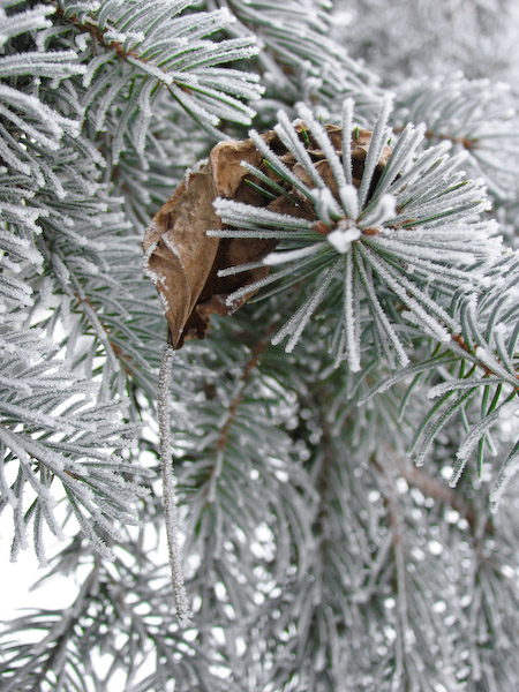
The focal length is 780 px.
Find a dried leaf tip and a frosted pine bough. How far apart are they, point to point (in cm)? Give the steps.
Dried leaf tip: pixel (217, 255), depth ≈ 17.7 cm
Frosted pine bough: pixel (367, 233), depth ≈ 15.7 cm
Gap in the image plane ≈ 3.1 cm
Depth gap = 17.7 - 15.7 = 2.0 cm
Distance = √(gap in the image plane² + depth gap²) = √(3.1² + 2.0²) = 3.7 cm
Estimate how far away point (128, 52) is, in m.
0.185
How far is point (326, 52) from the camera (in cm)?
24.0
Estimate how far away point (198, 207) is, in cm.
17.8
